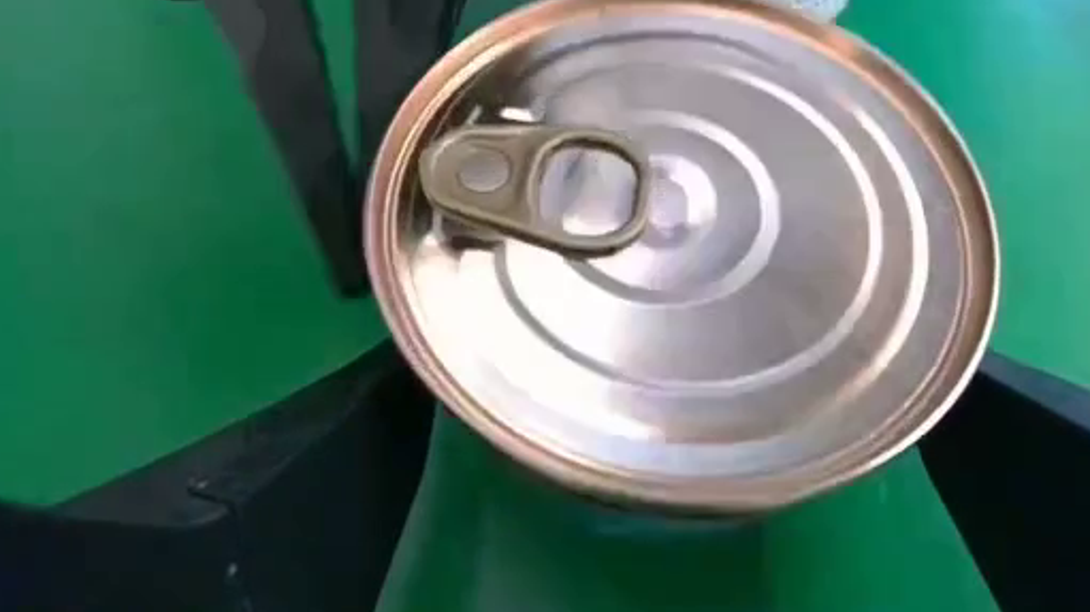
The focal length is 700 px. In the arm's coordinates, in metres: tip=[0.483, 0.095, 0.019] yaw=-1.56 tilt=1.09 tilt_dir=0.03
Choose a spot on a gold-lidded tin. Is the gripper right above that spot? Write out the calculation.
Gold-lidded tin: pixel (681, 235)
Where the gripper would land: (670, 359)
Offset right in the image ≈ 0.001 m
Offset up in the image ≈ 0.005 m
Image right, in the arm's axes = (cos(yaw), sin(yaw)) = (cos(-1.56), sin(-1.56)) = (0.011, -1.000)
Image up, in the arm's axes = (-sin(yaw), cos(yaw)) = (1.000, 0.011)
Move = offset right * image right + offset up * image up = 0.001 * (0.011, -1.000) + 0.005 * (1.000, 0.011) = (0.005, -0.001) m
New position = tip + move = (0.483, 0.095) + (0.005, -0.001) = (0.488, 0.094) m
Distance to move = sqrt(0.005^2 + (-0.001)^2) = 0.005 m
Lined up (within 0.02 m)? 0.005 < 0.02, so yes
